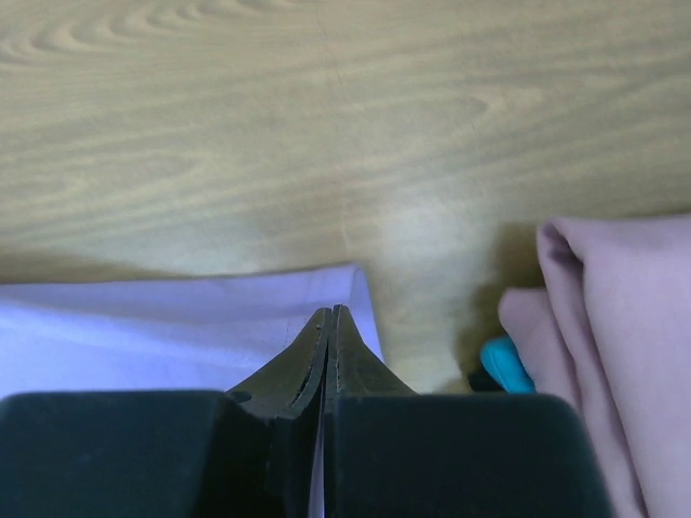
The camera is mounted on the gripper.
Pixel [219, 39] sits 9 inches from the camera.
Measured from the camera, pixel [464, 181] is 9 inches away.
The estimated depth of pixel [198, 189] from the camera is 9 inches.
